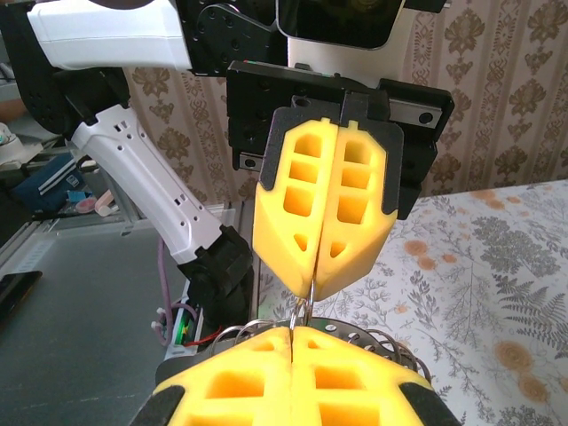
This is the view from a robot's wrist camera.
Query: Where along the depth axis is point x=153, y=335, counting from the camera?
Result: about 20.5 in
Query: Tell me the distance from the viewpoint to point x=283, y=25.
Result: about 5.3 in
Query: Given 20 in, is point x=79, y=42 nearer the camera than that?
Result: yes
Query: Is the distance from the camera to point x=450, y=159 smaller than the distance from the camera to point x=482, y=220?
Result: no
